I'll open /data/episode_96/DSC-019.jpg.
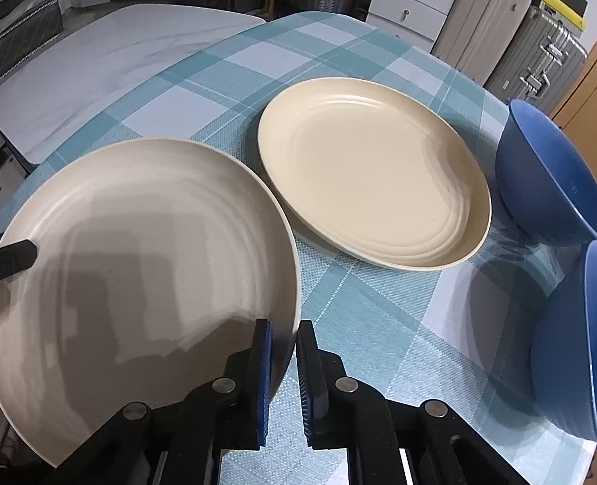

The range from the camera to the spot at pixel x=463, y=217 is 0.217 meters.
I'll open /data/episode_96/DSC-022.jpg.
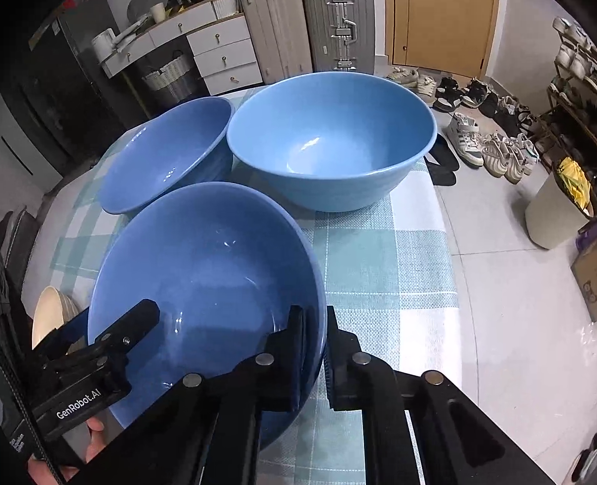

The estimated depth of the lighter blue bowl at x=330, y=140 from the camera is 0.249 meters.
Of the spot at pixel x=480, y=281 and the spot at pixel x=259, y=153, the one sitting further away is the spot at pixel x=480, y=281.
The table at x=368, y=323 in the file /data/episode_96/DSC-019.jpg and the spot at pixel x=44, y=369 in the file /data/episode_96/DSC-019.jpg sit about 0.206 meters from each other.
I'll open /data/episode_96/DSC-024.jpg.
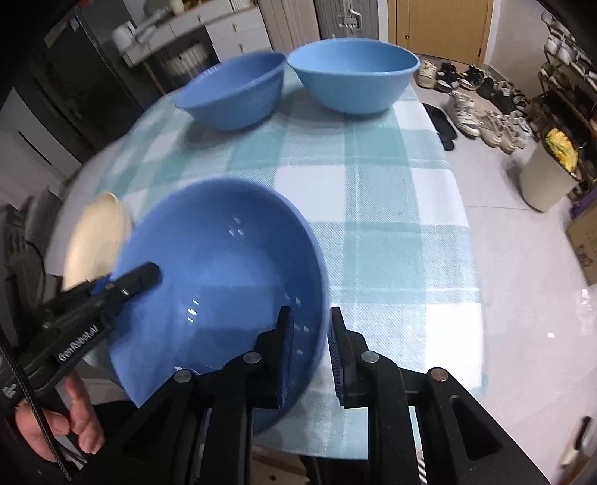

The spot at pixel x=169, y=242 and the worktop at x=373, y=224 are 0.181 meters apart.
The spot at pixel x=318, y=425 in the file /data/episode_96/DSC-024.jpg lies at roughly 0.149 meters from the camera.
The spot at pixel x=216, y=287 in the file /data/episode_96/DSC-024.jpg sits 0.178 meters from the camera.
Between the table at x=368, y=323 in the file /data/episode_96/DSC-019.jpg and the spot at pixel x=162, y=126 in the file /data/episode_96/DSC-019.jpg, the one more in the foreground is the table at x=368, y=323 in the file /data/episode_96/DSC-019.jpg.
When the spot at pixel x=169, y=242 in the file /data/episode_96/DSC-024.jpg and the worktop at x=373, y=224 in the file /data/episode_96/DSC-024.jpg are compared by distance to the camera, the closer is the spot at pixel x=169, y=242 in the file /data/episode_96/DSC-024.jpg.
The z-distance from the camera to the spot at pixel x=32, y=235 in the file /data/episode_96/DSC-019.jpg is 0.135 meters.
